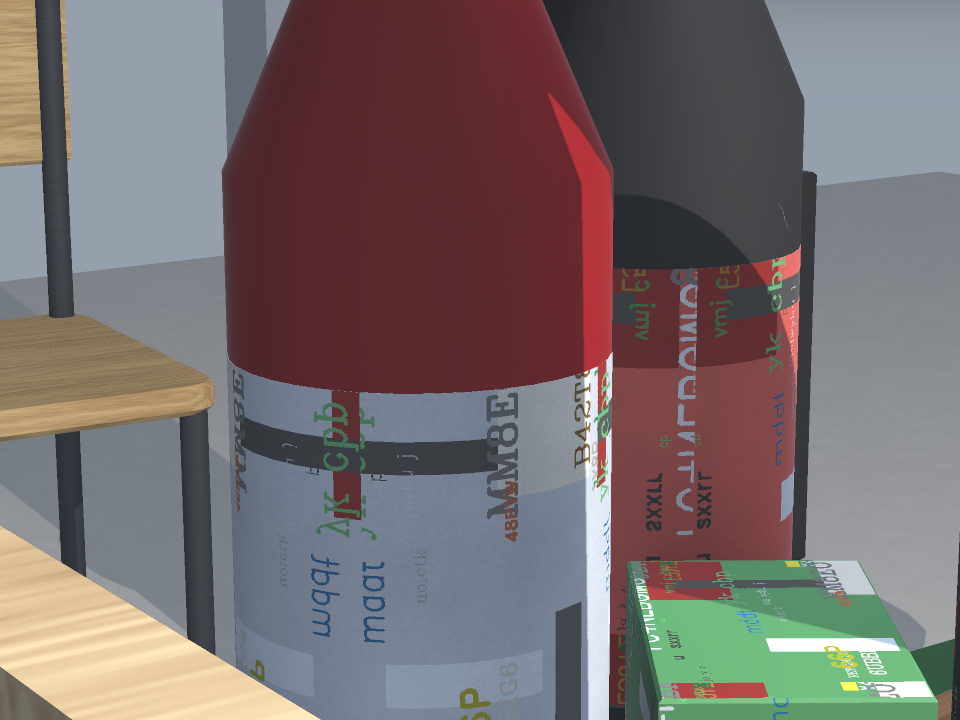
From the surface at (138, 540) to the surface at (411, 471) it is 111.0 inches.
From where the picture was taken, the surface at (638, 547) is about 20.7 inches away.
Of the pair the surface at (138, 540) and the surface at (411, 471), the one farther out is the surface at (138, 540).
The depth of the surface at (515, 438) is 15.8 inches.
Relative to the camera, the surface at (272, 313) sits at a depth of 15.8 inches.
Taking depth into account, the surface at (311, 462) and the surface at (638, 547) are 5.7 inches apart.
